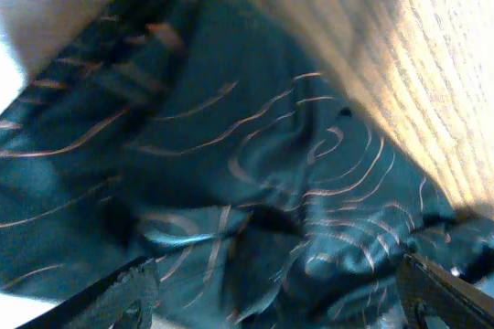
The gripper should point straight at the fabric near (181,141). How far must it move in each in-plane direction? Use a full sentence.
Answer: Depth aside, aligning with the fabric near (181,141) needs a move of 1.4 inches to the left and 1.2 inches up.
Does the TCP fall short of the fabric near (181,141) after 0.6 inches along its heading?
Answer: Yes.
